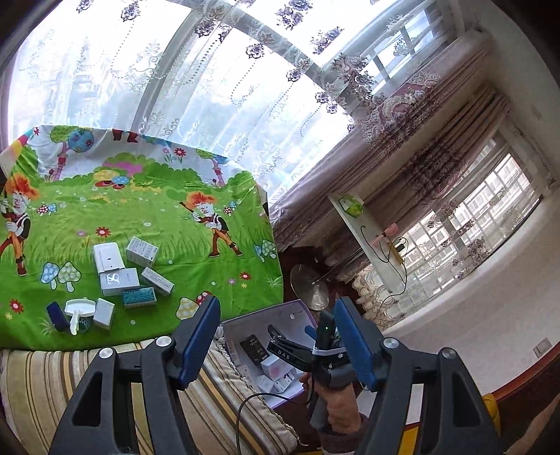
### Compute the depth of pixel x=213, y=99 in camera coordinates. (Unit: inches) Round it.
Around 26 inches.

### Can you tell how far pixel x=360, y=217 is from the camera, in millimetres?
Around 1368 millimetres.

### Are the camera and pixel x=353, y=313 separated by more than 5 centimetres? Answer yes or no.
yes

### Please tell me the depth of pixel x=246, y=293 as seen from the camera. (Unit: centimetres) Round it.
I'd estimate 57 centimetres.

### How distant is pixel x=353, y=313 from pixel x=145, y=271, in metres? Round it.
It comes to 0.42 metres.

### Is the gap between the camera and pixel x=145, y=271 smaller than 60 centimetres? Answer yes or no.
yes

